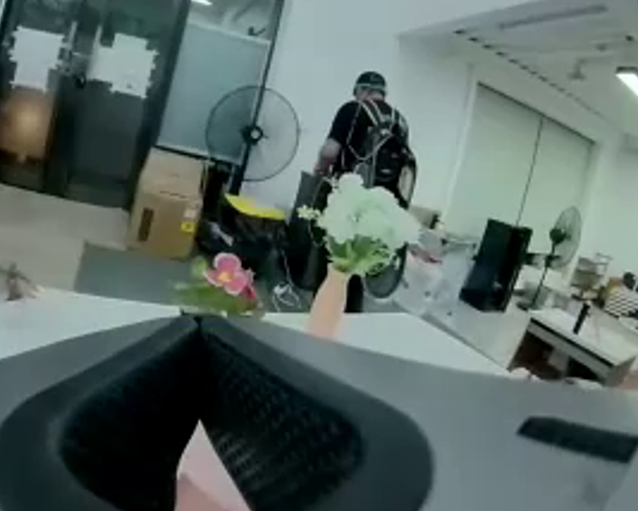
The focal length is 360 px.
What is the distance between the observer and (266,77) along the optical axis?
127.60 inches

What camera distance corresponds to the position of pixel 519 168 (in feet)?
16.74

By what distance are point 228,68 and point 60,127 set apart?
1.78 meters

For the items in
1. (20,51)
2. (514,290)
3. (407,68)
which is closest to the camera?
(20,51)

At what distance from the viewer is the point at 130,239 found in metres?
2.54

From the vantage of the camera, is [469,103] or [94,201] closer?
[94,201]

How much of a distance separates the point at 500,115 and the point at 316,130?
2731mm

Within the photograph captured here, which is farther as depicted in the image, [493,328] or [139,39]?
[493,328]

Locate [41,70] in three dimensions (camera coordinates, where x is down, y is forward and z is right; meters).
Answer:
(-1.596, 2.335, -2.484)

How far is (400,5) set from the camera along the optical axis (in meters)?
3.42

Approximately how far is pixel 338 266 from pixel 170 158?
2.71m

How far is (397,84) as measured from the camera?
12.265 ft

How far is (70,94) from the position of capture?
2.55m

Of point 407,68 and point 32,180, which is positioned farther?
point 407,68

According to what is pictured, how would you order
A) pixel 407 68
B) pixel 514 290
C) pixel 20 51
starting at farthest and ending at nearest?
1. pixel 514 290
2. pixel 407 68
3. pixel 20 51

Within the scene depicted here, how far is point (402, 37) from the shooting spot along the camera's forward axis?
11.678 feet

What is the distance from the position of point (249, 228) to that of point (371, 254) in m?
2.08

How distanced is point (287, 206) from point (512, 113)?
3429 millimetres

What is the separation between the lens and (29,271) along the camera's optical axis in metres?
1.74

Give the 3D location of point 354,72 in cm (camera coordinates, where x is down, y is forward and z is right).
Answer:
(-180.3, 346.4, 44.9)

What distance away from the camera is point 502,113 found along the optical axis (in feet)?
15.16

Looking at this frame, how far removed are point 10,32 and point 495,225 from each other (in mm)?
5876

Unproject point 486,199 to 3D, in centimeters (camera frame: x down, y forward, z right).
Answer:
(-64.2, 494.3, 223.8)
